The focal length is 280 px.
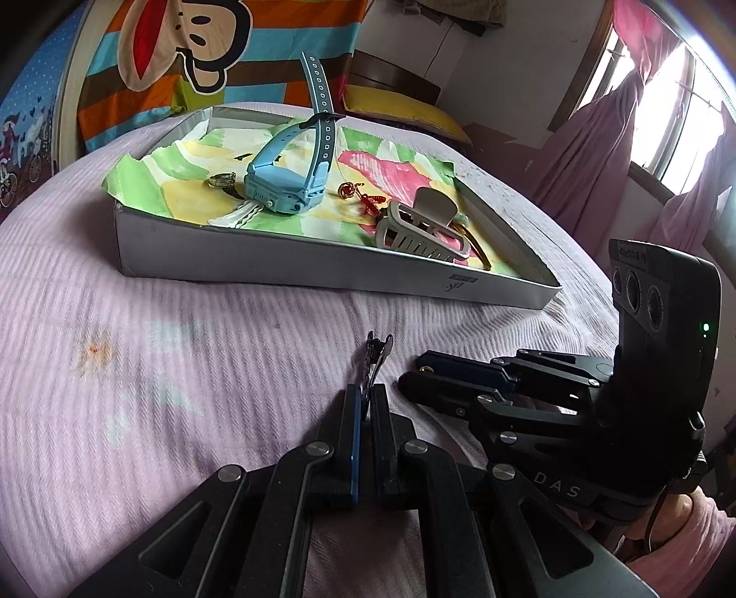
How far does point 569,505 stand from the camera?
0.06 meters

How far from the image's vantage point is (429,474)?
0.07 meters

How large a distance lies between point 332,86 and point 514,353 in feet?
4.56

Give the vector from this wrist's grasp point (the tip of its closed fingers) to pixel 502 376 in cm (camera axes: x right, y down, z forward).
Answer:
(7.5, -0.5, 0.8)

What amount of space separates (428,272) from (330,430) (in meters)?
0.10

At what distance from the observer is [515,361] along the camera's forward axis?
148 mm

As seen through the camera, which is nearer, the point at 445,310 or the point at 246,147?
the point at 445,310

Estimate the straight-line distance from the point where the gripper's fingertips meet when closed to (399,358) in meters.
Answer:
0.03

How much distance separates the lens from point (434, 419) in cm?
12.2

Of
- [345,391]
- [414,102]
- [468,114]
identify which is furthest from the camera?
[468,114]

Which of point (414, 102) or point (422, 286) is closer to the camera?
point (422, 286)

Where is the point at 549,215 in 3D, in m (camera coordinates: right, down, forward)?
(0.764, -0.436, 0.927)

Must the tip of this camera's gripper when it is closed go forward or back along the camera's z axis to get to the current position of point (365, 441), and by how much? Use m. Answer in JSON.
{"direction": "back", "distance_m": 0.034}

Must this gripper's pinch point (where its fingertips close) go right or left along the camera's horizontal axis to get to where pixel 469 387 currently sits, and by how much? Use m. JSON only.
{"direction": "right", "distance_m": 0.050}

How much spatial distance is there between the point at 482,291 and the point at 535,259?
0.487 ft

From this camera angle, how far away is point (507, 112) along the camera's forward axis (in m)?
1.04

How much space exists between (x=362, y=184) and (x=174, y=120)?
273mm

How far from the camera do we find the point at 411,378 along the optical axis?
13.0 centimetres

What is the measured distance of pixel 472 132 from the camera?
1.26 m

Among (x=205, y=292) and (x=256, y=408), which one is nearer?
(x=256, y=408)

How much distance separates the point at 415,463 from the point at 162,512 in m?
0.07

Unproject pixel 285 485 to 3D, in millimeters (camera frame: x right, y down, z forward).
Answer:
(-20, 42, 61)

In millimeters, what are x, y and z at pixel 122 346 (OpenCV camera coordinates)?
(-83, 9, 71)

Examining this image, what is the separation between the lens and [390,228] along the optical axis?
0.562 feet

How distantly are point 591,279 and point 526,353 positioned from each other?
303 millimetres

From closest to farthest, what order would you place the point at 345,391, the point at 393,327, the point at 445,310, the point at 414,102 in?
the point at 345,391 < the point at 393,327 < the point at 445,310 < the point at 414,102

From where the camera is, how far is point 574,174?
0.78 metres
